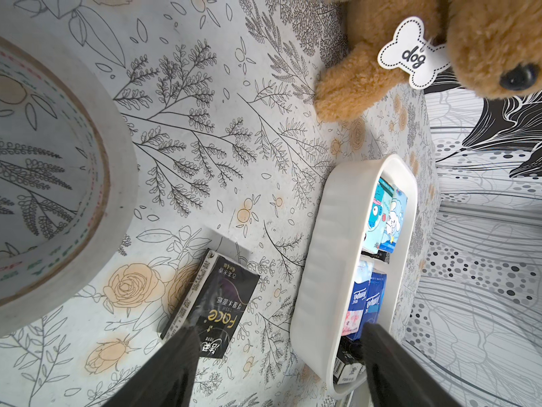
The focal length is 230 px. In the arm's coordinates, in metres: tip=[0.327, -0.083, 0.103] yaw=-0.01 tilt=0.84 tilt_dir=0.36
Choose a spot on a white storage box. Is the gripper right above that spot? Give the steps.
White storage box: pixel (350, 188)
Spot straight below the gripper: (178, 263)
Offset right in the image ≈ 0.161 m
Offset up in the image ≈ 0.038 m
Image right, in the arm's axes = (cos(yaw), sin(yaw)) = (cos(-0.01), sin(-0.01)) = (1.000, -0.010)
Image up, in the arm's axes = (-sin(yaw), cos(yaw)) = (0.010, 1.000)
Move = offset right * image right + offset up * image up = 0.161 * (1.000, -0.010) + 0.038 * (0.010, 1.000) = (0.161, 0.036) m
Target = tip + move = (0.327, -0.083) + (0.161, 0.036) = (0.488, -0.047) m
Distance to move = sqrt(0.161^2 + 0.036^2) = 0.165 m
Lined up (within 0.02 m)? 0.165 >= 0.02, so no
